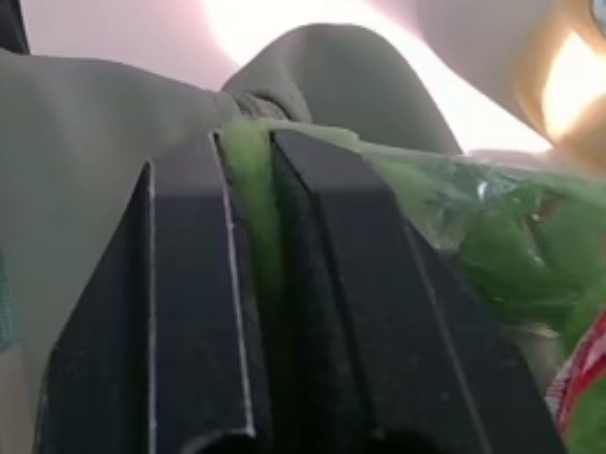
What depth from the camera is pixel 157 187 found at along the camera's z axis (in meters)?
0.077

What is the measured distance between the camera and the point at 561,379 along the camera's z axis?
96mm

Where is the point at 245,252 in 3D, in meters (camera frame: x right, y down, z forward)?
(-0.005, 0.002, 0.071)

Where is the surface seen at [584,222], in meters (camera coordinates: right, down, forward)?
(0.028, -0.001, 0.100)

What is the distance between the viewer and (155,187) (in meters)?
0.076

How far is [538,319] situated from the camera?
0.322 ft

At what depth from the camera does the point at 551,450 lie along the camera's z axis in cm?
6.3

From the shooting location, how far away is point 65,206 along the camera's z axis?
0.379 ft

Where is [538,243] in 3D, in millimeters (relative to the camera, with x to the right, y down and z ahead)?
(24, 1, 99)

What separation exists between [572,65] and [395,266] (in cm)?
34.3

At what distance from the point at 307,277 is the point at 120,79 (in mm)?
66

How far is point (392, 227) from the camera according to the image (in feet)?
0.240

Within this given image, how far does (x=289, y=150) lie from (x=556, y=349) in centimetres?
3.4

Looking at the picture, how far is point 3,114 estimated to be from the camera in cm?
12.4

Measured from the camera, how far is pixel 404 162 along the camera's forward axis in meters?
0.103
